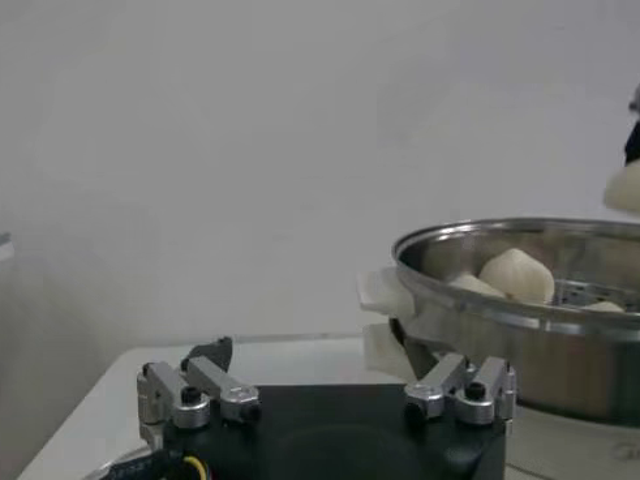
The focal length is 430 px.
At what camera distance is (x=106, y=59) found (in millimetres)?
634

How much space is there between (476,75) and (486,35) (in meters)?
0.055

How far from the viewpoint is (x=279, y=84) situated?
25.62 inches

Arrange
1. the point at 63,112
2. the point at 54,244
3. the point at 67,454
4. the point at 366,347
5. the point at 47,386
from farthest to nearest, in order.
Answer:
1. the point at 47,386
2. the point at 54,244
3. the point at 63,112
4. the point at 67,454
5. the point at 366,347

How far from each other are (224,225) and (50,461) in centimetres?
39.4

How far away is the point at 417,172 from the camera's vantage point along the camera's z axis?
688mm

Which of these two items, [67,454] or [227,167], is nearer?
[67,454]

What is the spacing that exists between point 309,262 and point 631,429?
50.1 cm

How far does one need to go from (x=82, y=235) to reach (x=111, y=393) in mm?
266

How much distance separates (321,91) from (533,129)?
0.332 metres

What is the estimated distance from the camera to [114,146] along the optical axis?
0.665 metres

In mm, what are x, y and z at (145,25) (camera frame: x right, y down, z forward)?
(-260, -318, 625)

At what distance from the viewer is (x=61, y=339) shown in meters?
0.741

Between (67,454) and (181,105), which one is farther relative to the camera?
(181,105)

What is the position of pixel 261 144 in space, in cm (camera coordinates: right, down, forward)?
(-9.3, -14.9, 67.1)

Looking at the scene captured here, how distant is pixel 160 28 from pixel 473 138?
0.501 metres

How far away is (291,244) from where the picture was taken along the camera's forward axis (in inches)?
27.95

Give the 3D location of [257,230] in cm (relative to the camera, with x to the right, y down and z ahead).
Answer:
(-10.4, -1.6, 70.3)

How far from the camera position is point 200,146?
66.9 cm

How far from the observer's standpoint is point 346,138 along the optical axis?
2.207 ft

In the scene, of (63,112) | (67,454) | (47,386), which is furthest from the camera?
(47,386)

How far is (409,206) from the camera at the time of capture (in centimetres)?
70.1
